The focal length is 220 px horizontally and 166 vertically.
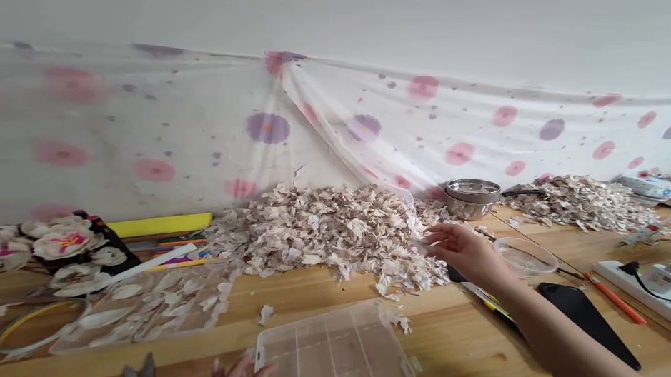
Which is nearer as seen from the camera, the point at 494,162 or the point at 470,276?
the point at 470,276

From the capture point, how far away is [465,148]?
1.989 ft

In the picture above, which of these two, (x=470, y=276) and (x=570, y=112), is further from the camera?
(x=570, y=112)

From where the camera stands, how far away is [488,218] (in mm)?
658

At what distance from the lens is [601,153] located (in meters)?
0.684

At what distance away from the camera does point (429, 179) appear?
66.4 centimetres

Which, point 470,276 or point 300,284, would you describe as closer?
point 470,276

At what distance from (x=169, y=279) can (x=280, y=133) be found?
44.1 centimetres

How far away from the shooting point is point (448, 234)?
0.312 m

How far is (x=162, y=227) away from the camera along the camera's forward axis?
60.4cm

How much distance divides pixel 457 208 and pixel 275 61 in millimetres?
656

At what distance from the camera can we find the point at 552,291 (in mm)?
964

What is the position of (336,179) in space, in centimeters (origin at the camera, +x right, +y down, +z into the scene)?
(0.7, -3.6, 65.4)

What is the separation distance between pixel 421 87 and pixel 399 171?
291 mm

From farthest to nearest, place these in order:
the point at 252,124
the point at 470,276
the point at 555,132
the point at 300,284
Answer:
the point at 555,132 > the point at 252,124 > the point at 300,284 > the point at 470,276

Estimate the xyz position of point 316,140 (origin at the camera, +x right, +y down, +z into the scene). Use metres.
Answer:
(-0.044, -0.160, 0.568)

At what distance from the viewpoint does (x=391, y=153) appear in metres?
0.605

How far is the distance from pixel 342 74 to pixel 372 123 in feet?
0.504

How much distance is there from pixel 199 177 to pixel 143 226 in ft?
0.571

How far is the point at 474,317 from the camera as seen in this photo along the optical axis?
0.352m

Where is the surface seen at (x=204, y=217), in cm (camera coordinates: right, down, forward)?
(-32.5, 9.8, 65.3)

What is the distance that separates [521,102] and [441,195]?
430 mm

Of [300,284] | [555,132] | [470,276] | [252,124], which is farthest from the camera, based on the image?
[555,132]
